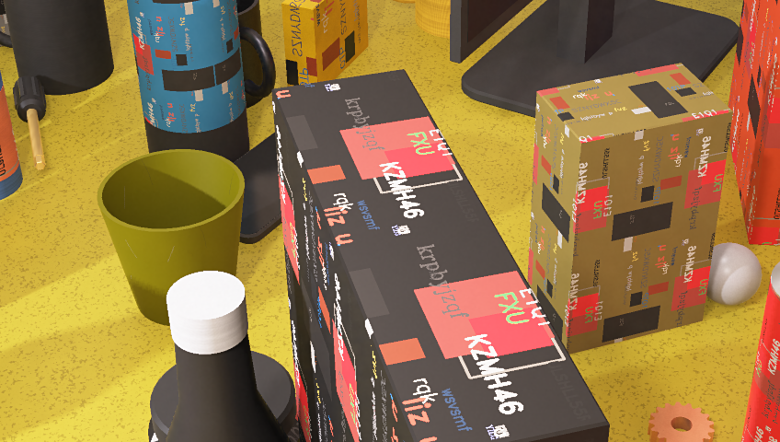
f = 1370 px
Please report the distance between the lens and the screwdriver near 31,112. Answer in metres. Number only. 1.061
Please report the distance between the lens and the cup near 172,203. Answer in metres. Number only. 0.899
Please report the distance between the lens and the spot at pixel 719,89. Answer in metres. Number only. 1.100
